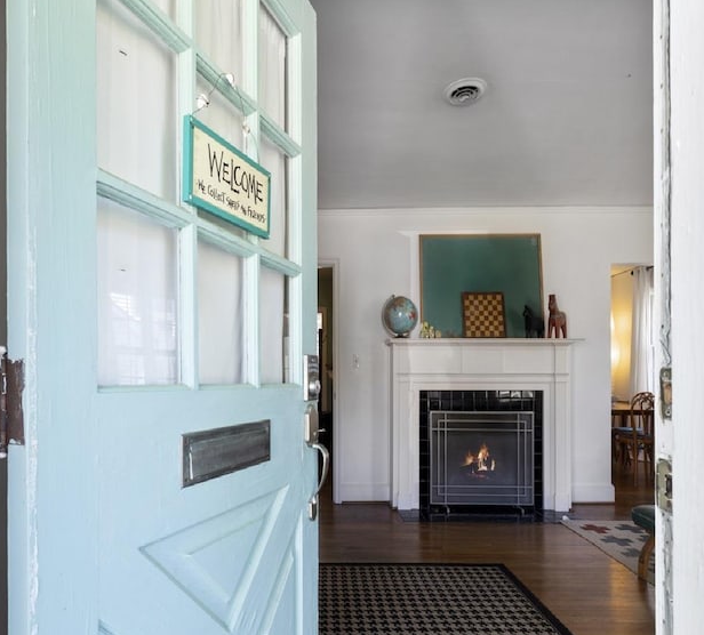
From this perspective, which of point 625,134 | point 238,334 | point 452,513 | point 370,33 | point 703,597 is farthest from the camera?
point 452,513

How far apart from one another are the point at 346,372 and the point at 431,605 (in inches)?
86.4

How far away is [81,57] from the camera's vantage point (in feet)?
2.39

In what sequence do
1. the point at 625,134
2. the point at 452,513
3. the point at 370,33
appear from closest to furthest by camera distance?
the point at 370,33
the point at 625,134
the point at 452,513

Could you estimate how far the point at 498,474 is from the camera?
4.32m

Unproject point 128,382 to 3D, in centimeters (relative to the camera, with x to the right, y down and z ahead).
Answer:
(-36, 10, 87)

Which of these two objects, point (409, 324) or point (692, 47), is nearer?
point (692, 47)

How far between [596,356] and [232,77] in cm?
417

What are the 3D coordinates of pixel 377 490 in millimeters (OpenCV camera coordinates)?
(214, 1443, 4518)

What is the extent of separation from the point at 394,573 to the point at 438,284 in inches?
90.8

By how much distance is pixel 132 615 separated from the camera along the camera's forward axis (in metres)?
0.80

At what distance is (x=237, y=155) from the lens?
3.56 feet

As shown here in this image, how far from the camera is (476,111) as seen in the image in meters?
3.28

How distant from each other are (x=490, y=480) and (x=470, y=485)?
17 cm

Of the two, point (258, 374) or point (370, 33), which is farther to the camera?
point (370, 33)

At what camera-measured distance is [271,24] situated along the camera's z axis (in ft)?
4.24

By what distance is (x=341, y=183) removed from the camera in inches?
162

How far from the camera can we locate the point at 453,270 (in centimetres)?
451

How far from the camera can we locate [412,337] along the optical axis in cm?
449

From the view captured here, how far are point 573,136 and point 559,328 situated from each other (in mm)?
1497

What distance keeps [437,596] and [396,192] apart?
9.36 ft

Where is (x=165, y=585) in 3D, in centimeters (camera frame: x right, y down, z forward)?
(-30, 43, 87)

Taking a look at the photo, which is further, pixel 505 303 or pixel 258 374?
pixel 505 303
